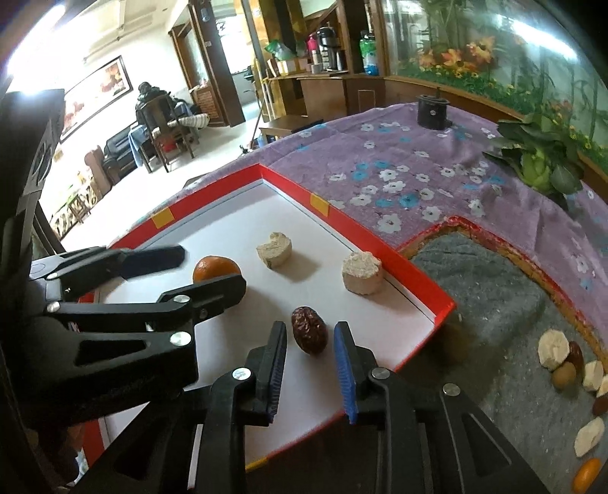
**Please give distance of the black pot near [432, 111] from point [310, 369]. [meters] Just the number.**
0.460

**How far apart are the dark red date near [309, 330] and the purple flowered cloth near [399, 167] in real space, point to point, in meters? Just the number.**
0.241

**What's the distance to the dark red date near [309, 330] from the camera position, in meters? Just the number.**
0.126

